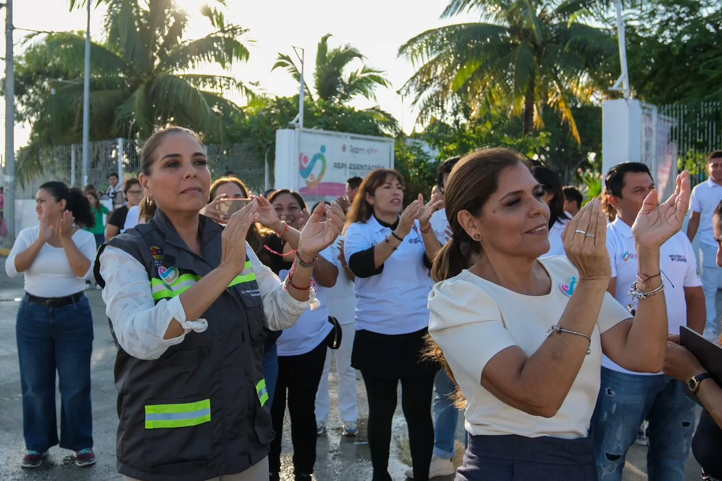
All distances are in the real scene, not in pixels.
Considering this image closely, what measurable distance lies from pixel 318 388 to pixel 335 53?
2400 centimetres

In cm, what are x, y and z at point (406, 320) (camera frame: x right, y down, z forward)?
(27, 48, 429)

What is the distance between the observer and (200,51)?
2398 cm

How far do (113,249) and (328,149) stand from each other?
11.0 m

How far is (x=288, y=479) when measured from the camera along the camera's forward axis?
186 inches

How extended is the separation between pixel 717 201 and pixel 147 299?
25.5ft

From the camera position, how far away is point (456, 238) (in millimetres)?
2541

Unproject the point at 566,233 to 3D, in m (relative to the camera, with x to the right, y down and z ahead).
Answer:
(0.57, -0.02, 1.99)

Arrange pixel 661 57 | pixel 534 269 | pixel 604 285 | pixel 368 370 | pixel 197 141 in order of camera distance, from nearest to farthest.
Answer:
pixel 604 285
pixel 534 269
pixel 197 141
pixel 368 370
pixel 661 57

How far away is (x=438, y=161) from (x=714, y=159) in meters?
8.45

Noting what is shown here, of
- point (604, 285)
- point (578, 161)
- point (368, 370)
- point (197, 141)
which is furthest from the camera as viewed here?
point (578, 161)

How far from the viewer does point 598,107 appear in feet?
96.3

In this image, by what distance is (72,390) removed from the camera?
16.0 feet

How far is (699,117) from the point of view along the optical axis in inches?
451

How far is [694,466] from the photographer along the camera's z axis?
4828 mm

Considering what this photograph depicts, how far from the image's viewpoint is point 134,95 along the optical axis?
2354 centimetres

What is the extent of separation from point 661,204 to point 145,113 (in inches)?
922

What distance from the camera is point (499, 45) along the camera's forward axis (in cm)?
2016

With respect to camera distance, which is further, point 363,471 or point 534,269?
point 363,471

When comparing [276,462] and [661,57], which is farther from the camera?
[661,57]

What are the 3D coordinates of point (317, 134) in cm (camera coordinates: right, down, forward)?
(-79, -194, 1312)

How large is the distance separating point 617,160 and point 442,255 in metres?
9.15

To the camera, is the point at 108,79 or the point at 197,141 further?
the point at 108,79
